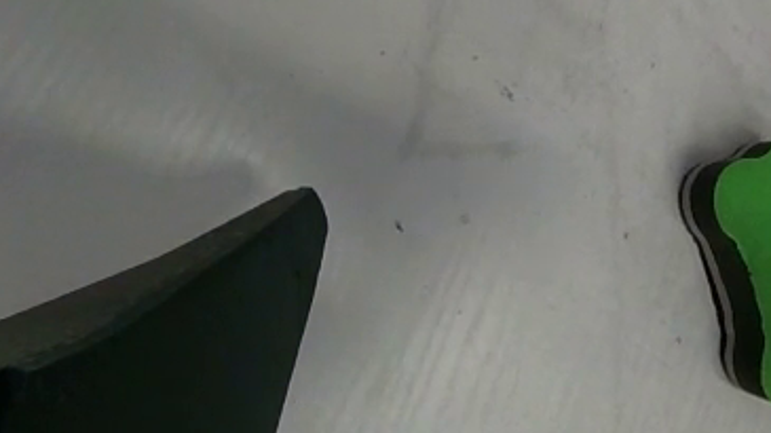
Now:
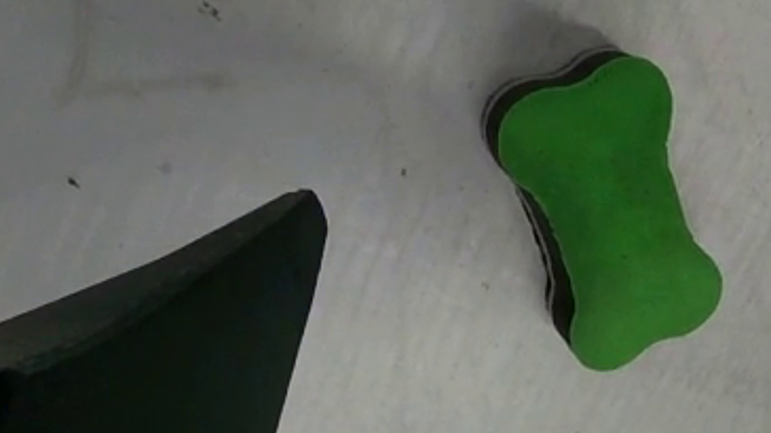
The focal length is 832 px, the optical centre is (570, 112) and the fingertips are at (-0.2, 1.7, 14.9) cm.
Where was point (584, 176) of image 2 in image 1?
[770, 230]
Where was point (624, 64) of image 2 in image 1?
out of view
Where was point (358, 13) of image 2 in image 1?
[602, 104]
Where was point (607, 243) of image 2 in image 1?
out of view
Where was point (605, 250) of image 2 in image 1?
out of view
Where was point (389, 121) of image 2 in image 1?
[618, 191]
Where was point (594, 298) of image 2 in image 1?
out of view
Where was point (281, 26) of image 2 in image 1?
[552, 109]
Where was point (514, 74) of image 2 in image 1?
[700, 159]
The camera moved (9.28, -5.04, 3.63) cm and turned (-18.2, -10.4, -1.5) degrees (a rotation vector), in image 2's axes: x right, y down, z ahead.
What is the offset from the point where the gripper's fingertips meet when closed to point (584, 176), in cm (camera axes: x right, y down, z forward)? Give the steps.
In image 1: (770, 230)
Lens distortion: small
Without the rotation = (770, 230) rotated by (18.2, 10.4, 1.5) degrees = (942, -31)
Shift in x = 942 - 584 = 358 px
Pixels from centre = 942 - 570 = 372 px
Depth = (focal length * move right - pixels from centre * move ahead) / shift = (832 * 9.28 - 372 * 3.63) / 358 = (7720.96 - 1350.36) / 358 = 6370.6 / 358 = 17.8 cm
Right of the camera = (x - centre x) * depth / focal length = (584 - 570) * 17.8 / 832 = 0.3 cm
Down from the camera = (y - centre y) * depth / focal length = (176 - 112) * 17.8 / 832 = 1.4 cm
From the fingertips = (right, down, depth) - fingertips = (0.3, 1.4, 17.8) - (-0.2, 1.7, 14.9) = (0.5, -0.3, 2.9) cm
Between the fingers? no
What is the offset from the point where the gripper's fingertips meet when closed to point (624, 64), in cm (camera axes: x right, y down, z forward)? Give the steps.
In image 1: out of view, so can't triangulate
Estimated depth ≈ 17.6 cm
Right of the camera = (x - centre x) * depth / focal length = (624 - 570) * 17.6 / 832 = 1.1 cm
Down from the camera = (y - centre y) * depth / focal length = (64 - 112) * 17.6 / 832 = -1.0 cm
From the fingertips = (right, down, depth) - fingertips = (1.1, -1.0, 17.6) - (-0.2, 1.7, 14.9) = (1.3, -2.7, 2.7) cm
Between the fingers? no
